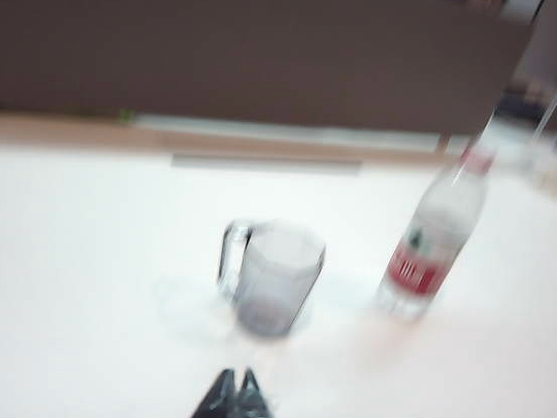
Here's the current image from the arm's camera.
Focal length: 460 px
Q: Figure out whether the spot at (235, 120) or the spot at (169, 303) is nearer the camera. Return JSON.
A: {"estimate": "spot at (169, 303)"}
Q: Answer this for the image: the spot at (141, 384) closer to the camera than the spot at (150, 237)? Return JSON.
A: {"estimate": true}
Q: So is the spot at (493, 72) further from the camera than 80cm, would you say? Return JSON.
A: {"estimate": true}
